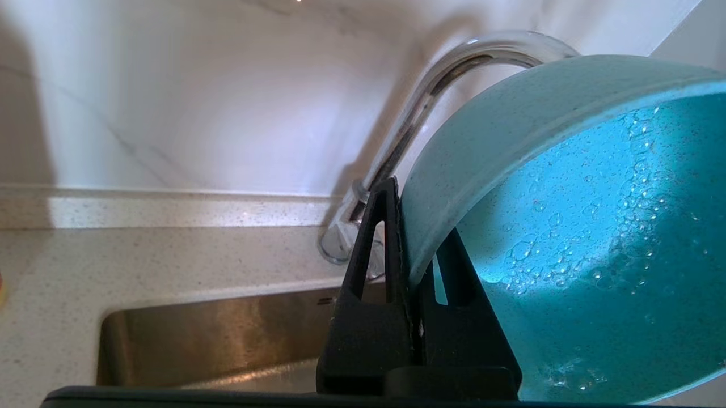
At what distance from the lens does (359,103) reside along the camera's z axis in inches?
16.92

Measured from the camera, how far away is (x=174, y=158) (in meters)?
0.395

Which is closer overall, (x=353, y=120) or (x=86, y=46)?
(x=86, y=46)

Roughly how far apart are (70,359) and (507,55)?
444 mm

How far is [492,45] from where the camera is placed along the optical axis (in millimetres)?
307

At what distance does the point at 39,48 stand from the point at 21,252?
198 millimetres

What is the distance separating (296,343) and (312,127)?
314 millimetres

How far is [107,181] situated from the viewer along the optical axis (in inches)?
15.08

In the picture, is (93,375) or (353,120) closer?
(93,375)

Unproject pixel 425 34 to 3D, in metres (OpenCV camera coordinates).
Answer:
(0.064, -0.188, 0.396)

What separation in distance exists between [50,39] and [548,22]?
0.503 meters

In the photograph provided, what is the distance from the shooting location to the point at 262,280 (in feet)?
1.447

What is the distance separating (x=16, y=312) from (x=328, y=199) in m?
0.342

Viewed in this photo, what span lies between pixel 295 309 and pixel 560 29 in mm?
492

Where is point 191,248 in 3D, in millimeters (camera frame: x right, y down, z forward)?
(-205, 47, 433)

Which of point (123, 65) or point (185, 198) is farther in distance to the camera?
point (185, 198)

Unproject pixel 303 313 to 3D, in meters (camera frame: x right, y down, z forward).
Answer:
(-0.084, 0.142, 0.500)

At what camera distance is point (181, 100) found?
35.3 cm

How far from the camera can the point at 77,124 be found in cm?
33.4

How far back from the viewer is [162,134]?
1.215 ft

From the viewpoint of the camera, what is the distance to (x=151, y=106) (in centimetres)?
34.6
